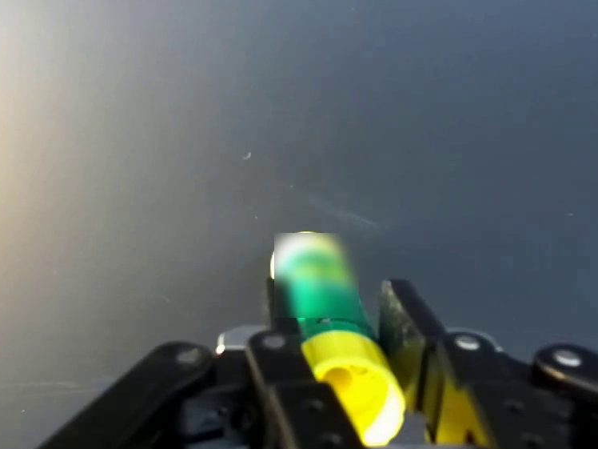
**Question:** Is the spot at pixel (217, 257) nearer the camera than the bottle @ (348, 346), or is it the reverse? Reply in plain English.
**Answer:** Depth-wise, of the spot at pixel (217, 257) and the bottle @ (348, 346), the nearer is the bottle @ (348, 346).

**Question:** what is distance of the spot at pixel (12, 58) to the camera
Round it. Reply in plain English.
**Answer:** The scene depth at the spot at pixel (12, 58) is 26 centimetres.

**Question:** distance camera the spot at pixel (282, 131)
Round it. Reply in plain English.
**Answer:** The spot at pixel (282, 131) appears at a camera distance of 27 centimetres.

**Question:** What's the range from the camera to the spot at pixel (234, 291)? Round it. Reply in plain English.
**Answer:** From where the picture was taken, the spot at pixel (234, 291) is about 29 centimetres away.

